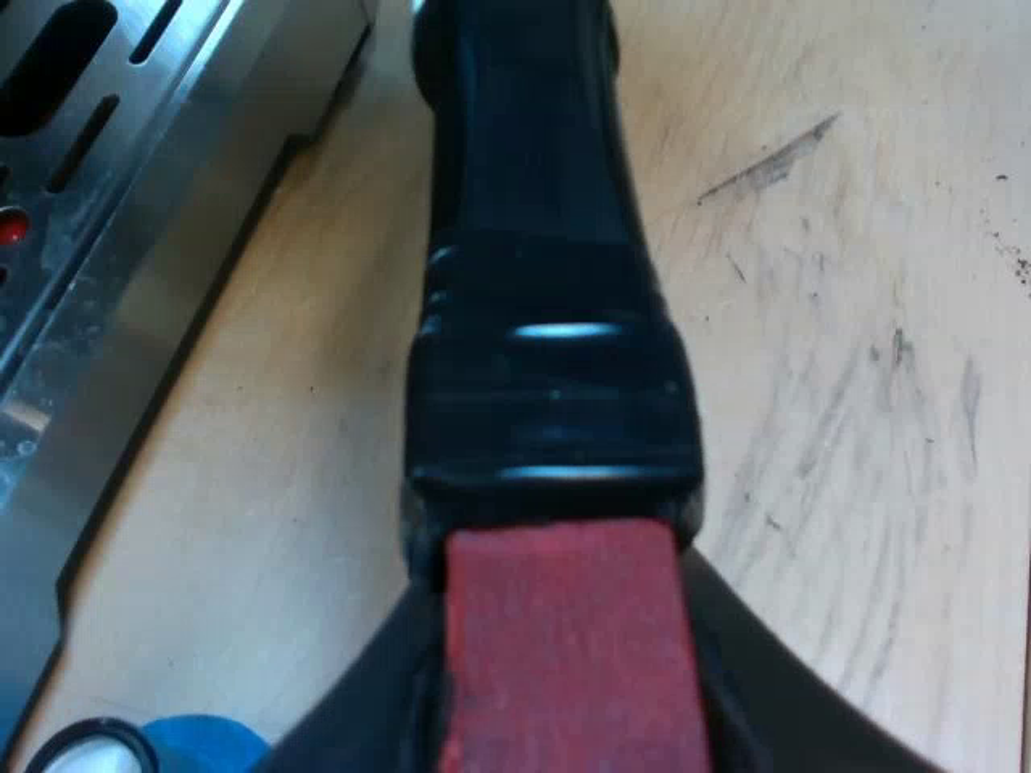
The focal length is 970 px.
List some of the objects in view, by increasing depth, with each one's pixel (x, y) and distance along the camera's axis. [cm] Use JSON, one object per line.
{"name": "blue round object", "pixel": [194, 743], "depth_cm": 22.3}
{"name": "silver espresso machine", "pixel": [140, 140], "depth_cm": 25.7}

